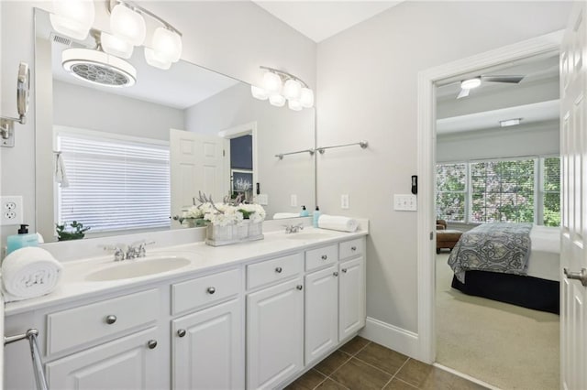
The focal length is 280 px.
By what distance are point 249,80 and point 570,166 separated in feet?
6.53

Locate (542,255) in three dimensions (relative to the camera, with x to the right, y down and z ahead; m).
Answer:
(2.50, 0.61, 2.78)

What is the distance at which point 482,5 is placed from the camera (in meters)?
1.75

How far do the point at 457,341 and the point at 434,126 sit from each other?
1731mm

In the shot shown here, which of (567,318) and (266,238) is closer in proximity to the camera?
(567,318)

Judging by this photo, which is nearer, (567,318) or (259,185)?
(567,318)

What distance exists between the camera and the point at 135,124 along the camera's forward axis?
1637 mm

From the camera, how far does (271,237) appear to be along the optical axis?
6.86 feet

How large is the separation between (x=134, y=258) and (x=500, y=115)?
18.3ft

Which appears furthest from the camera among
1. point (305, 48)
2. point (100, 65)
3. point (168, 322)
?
point (305, 48)

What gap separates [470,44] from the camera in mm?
1811

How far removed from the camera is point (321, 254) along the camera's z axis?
1.86 m

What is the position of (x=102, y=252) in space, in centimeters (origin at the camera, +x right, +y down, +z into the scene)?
(-99, 30, 143)

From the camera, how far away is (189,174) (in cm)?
184

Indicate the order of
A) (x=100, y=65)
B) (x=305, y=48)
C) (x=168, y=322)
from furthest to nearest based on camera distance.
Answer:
(x=305, y=48), (x=100, y=65), (x=168, y=322)

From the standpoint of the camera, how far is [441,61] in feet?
6.34

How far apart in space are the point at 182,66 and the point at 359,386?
232 cm

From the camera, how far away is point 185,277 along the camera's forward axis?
1.20 m

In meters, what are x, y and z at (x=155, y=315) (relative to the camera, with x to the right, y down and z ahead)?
(-0.56, 0.49, 1.12)

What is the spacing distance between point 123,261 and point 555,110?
595 centimetres

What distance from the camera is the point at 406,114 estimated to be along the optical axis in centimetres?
208

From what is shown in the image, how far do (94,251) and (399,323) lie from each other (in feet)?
6.81

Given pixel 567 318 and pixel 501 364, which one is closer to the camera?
pixel 567 318
